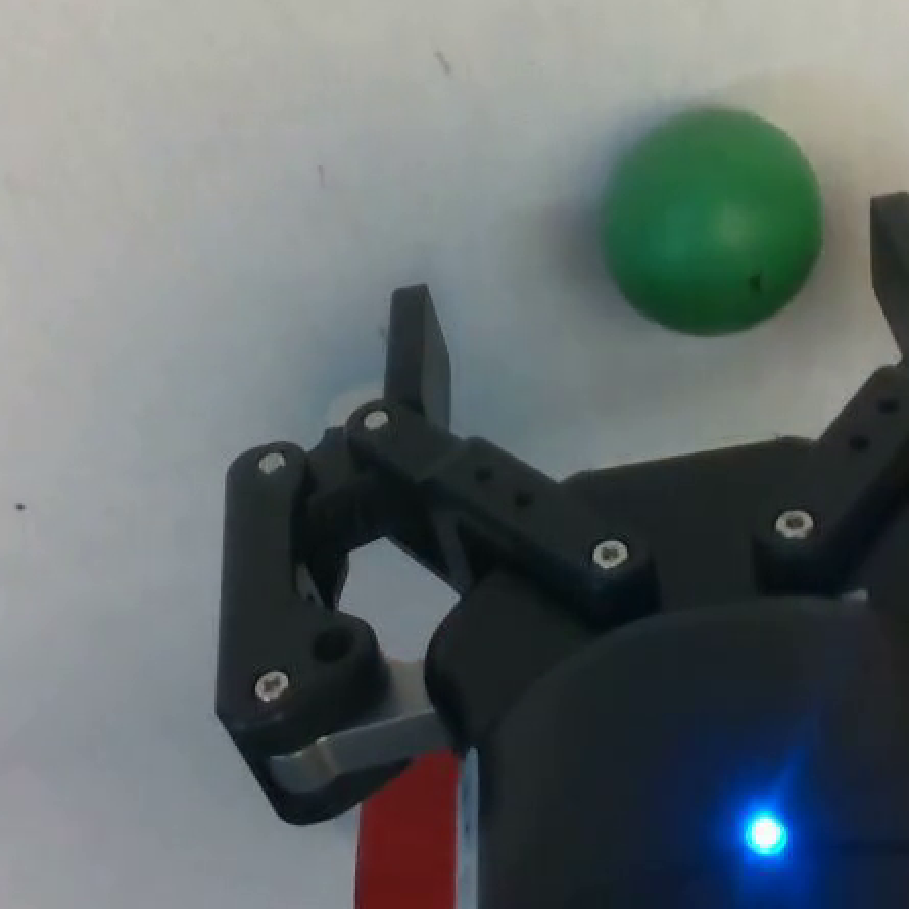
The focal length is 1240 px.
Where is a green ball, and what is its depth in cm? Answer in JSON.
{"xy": [713, 221], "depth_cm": 22.7}
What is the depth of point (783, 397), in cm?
30.4
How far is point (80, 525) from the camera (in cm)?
33.3
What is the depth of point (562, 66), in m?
0.248
